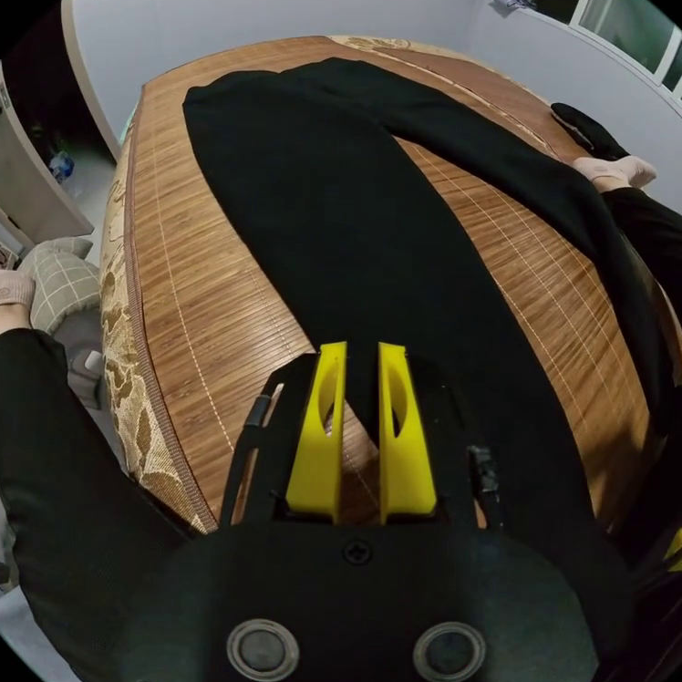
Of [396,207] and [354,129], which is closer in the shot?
[396,207]

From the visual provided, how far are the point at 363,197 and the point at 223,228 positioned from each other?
15.6 cm

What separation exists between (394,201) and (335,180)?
0.246 feet

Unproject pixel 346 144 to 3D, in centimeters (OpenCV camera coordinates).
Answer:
(0.3, -27.5, 30.1)

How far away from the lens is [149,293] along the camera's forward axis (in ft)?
0.69

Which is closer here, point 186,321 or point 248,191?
point 186,321

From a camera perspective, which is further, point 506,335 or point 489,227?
point 489,227

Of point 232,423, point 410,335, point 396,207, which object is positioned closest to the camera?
point 232,423

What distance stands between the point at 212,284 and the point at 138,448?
0.16m

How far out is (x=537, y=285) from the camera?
0.24 meters

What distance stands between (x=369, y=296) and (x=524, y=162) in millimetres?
387

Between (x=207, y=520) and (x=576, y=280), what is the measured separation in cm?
49.0

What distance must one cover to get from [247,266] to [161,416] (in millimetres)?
150

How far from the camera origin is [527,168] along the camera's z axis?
29.5 centimetres

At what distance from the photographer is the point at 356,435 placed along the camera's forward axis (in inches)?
7.24

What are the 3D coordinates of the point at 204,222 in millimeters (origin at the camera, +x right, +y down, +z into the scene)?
(-150, -129, 245)

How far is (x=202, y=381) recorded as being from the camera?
7.38 inches

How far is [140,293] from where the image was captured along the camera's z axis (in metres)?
0.21

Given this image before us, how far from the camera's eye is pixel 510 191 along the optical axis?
294 millimetres

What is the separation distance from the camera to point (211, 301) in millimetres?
212

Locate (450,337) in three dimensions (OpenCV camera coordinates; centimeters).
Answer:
(9.7, -0.3, 21.5)

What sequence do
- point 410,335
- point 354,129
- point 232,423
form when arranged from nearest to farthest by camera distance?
1. point 232,423
2. point 410,335
3. point 354,129

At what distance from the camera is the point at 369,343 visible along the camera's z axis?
0.693 feet
